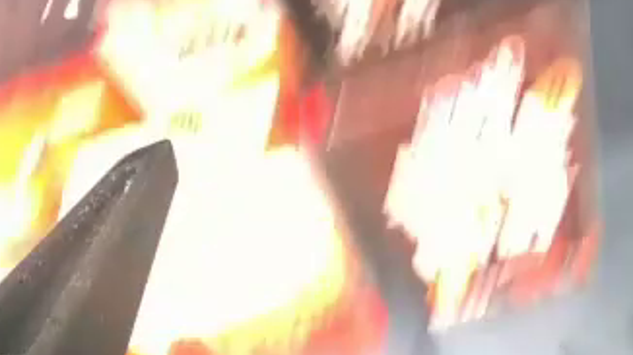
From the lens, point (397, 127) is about 243 mm away.
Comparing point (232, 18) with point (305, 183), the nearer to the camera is point (305, 183).
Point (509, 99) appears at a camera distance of 241 mm.
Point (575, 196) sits 283 mm from the camera.
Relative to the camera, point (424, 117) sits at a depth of 241 mm.
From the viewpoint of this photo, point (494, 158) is 259 mm away.
